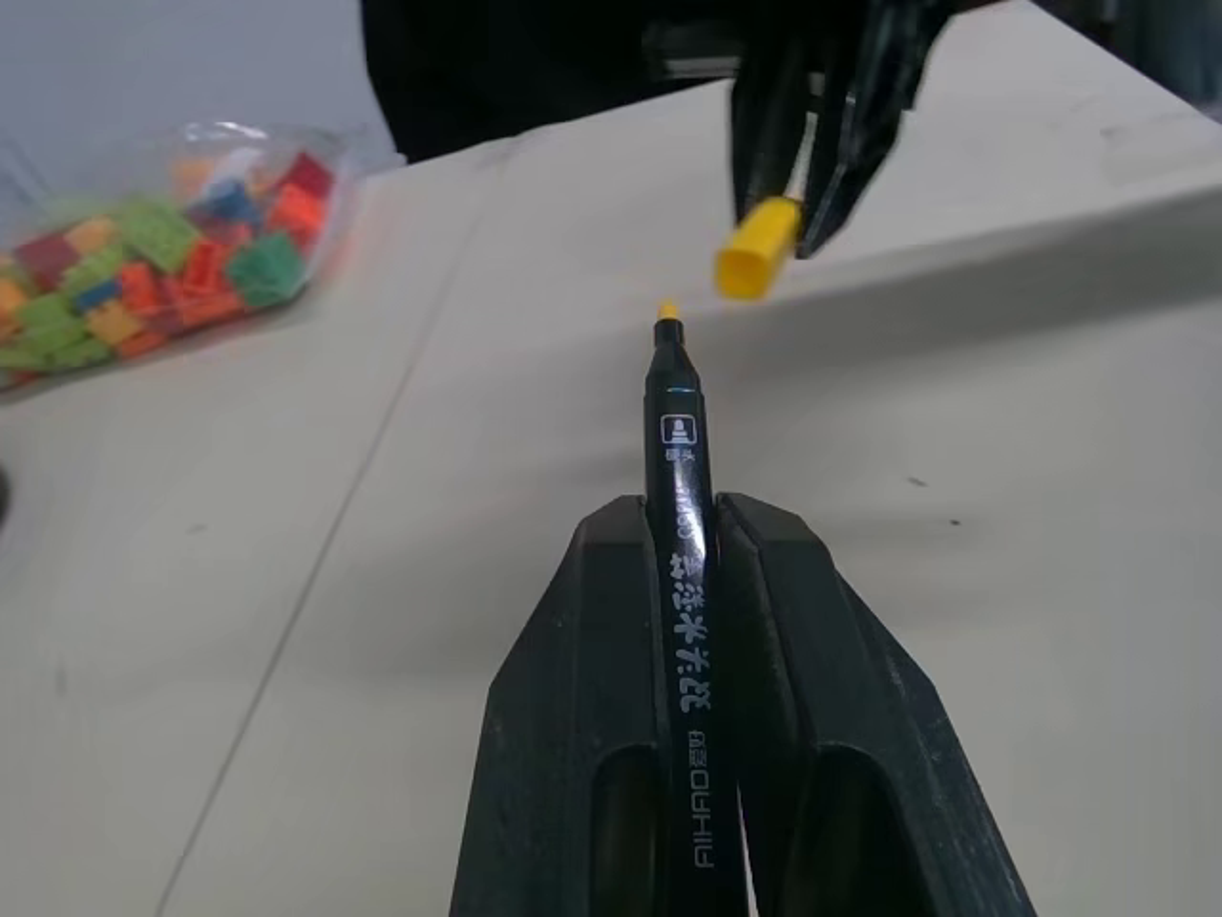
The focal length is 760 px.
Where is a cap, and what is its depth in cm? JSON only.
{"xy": [758, 251], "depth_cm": 13.7}
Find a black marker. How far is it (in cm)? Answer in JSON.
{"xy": [678, 497], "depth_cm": 9.3}
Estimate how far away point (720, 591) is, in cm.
8.4
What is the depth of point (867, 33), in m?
0.156
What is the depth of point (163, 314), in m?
0.459
